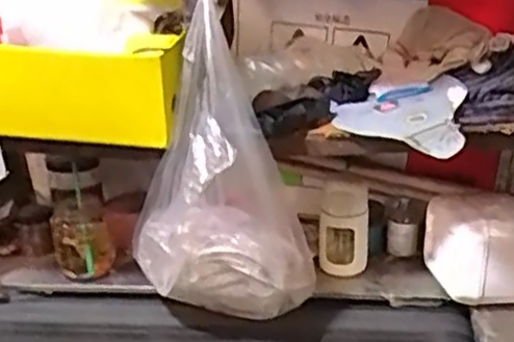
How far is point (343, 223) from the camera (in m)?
1.121
